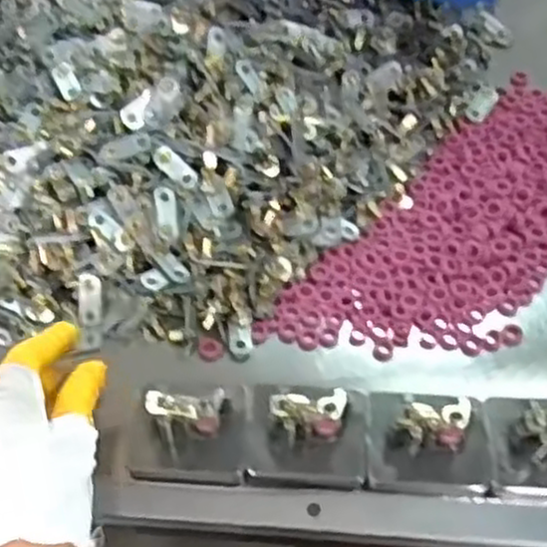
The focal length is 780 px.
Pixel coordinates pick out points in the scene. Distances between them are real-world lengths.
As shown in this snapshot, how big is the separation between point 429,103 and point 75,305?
295mm

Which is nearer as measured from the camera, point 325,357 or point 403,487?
point 403,487

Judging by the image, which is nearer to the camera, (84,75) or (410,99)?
(84,75)

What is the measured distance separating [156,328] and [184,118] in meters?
0.139

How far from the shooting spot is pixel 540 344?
0.482 m

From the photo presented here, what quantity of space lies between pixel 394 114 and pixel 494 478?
0.890 feet

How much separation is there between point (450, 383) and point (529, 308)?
7.3 centimetres

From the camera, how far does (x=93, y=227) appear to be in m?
0.475

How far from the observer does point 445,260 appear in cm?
50.4

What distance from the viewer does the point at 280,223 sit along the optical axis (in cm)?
50.3

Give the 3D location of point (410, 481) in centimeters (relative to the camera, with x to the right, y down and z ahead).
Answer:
(7.3, 11.1, 41.5)

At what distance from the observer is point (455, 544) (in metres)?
0.432

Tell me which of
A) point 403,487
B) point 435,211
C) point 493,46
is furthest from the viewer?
point 493,46

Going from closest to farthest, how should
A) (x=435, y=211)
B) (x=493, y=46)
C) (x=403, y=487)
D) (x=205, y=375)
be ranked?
(x=403, y=487) < (x=205, y=375) < (x=435, y=211) < (x=493, y=46)

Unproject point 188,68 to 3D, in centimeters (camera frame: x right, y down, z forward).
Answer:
(-5.7, -13.6, 52.6)

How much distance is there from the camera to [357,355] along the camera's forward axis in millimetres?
477

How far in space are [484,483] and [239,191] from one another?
223mm

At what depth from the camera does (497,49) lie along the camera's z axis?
0.647 m

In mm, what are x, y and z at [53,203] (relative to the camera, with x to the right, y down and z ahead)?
(-137, -43, 479)

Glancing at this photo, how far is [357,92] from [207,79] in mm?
105

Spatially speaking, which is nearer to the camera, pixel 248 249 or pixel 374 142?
pixel 248 249

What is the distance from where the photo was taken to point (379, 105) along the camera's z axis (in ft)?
1.837

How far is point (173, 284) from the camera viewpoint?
1.563ft
